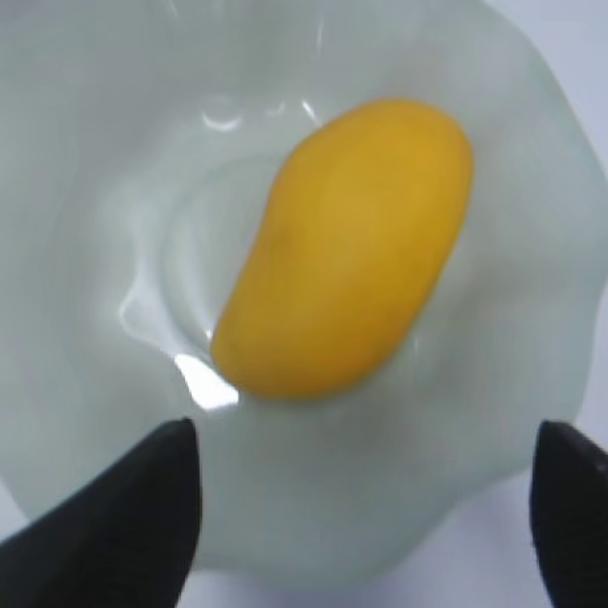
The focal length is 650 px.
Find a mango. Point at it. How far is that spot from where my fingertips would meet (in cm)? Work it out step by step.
Where the fingertips would meet: at (362, 464), depth ~ 12.0 cm
Mango: at (366, 208), depth ~ 19.5 cm
Forward = object depth - fingertip depth = 19.5 - 12.0 = 7.5 cm
Right of the fingertips ~ 0.3 cm
Down from the fingertips ~ -5.7 cm
Distance = sqrt(forward**2 + right**2 + down**2) = sqrt(7.5**2 + 0.3**2 + (-5.7)**2) = 9.4 cm
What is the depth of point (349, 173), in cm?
19.8
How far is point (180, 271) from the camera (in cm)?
23.9
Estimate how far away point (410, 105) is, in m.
0.216
